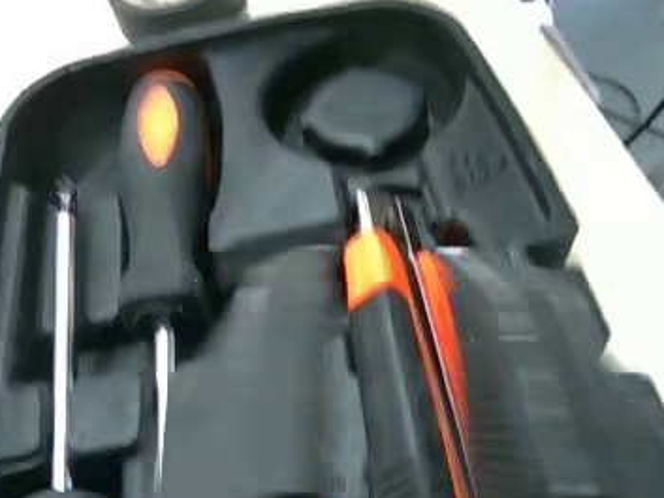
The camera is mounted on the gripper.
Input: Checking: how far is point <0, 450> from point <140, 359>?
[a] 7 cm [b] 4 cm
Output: [b] 4 cm
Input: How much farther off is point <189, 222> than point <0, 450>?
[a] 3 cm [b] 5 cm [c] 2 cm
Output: [a] 3 cm
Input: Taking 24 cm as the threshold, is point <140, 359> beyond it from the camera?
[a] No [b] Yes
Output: [a] No
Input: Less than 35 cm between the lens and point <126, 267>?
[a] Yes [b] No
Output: [a] Yes
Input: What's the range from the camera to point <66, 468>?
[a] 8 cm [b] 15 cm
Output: [b] 15 cm
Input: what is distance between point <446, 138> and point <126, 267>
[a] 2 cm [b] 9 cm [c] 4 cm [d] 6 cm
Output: [b] 9 cm
